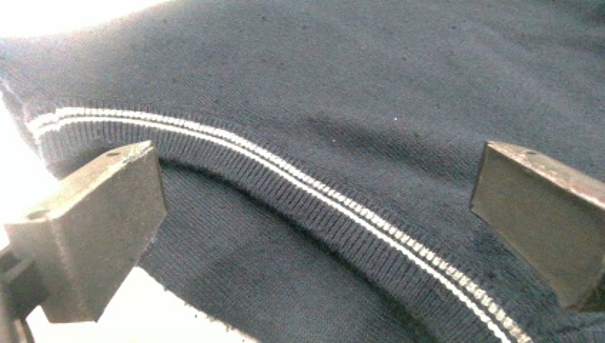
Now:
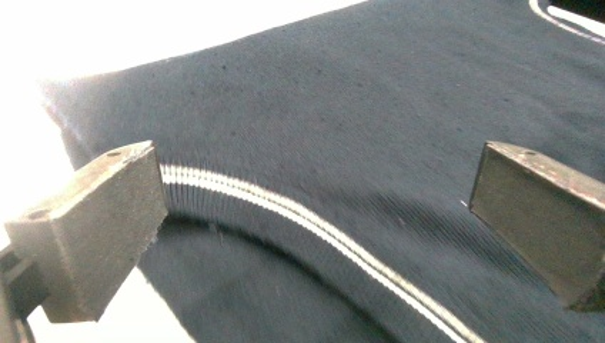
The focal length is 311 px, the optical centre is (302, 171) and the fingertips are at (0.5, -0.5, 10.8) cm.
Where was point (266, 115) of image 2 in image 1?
[207, 61]
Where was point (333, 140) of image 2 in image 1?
[273, 78]
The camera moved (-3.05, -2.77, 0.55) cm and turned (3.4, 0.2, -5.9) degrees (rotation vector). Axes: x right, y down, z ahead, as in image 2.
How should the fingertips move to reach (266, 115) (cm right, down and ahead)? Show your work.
In image 1: (207, 61)
Lens distortion: small
Corrected for the turn = (207, 61) rotated by (-3.4, -0.2, 5.9) degrees = (218, 72)
Shift in x = 218 - 266 = -48 px
Pixels from centre = 218 - 302 = -84 px
Depth = (focal length * move right - pixels from centre * move ahead) / shift = (311 * (-3.05) - (-84) * 0.55) / (-48) = (-948.55 - (-46.2)) / (-48) = -902.35 / (-48) = 18.8 cm
Right of the camera = (x - centre x) * depth / focal length = (266 - 302) * 18.8 / 311 = -2.2 cm
Down from the camera = (y - centre y) * depth / focal length = (115 - 171) * 18.8 / 311 = -3.4 cm
Offset = (right, down, depth) - fingertips = (-2.2, -3.4, 18.8) - (0.5, -0.5, 10.8) = (-2.7, -2.9, 8.0) cm
Would the fingertips close on that exact spot? no
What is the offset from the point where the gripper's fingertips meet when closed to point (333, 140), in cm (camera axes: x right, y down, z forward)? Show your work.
In image 1: (273, 78)
Lens distortion: small
Corrected for the turn = (273, 78) rotated by (-3.4, -0.2, 5.9) degrees = (281, 95)
Shift in x = 281 - 333 = -52 px
Pixels from centre = 281 - 302 = -21 px
Depth = (focal length * move right - pixels from centre * move ahead) / shift = (311 * (-3.05) - (-21) * 0.55) / (-52) = (-948.55 - (-11.55)) / (-52) = -937 / (-52) = 18.0 cm
Right of the camera = (x - centre x) * depth / focal length = (333 - 302) * 18.0 / 311 = 1.8 cm
Down from the camera = (y - centre y) * depth / focal length = (140 - 171) * 18.0 / 311 = -1.8 cm
Offset = (right, down, depth) - fingertips = (1.8, -1.8, 18.0) - (0.5, -0.5, 10.8) = (1.3, -1.3, 7.2) cm
Would the fingertips close on that exact spot? no
